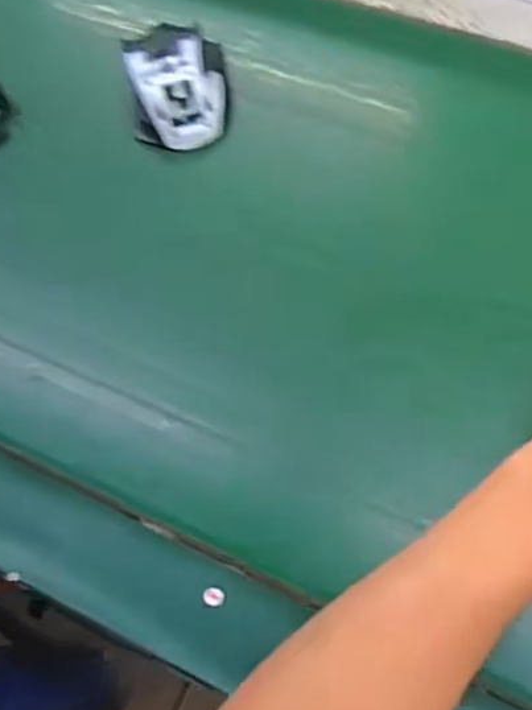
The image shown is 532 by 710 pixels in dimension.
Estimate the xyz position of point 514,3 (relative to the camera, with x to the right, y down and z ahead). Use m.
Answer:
(0.192, -0.275, 0.520)

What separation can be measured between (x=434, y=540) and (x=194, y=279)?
232 mm

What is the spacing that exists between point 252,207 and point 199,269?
0.190 ft

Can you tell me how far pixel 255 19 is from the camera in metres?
0.56

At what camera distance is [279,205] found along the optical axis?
1.650ft

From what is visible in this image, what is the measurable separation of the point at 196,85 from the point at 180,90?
0.01m

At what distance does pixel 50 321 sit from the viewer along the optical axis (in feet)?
1.61

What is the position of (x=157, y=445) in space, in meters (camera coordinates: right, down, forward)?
(-0.058, 0.047, 0.446)

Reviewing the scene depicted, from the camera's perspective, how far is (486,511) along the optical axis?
33.8 cm

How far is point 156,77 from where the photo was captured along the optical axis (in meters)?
0.51

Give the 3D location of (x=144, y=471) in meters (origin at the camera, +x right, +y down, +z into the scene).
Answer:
(-0.064, 0.061, 0.440)

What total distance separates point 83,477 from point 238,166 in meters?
0.22

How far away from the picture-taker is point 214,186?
0.51 meters

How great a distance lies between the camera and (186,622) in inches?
15.44

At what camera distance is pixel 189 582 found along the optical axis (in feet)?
1.33

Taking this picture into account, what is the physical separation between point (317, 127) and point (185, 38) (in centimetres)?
11.3

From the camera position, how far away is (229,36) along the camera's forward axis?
551mm

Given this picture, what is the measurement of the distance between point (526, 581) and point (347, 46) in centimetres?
40.0
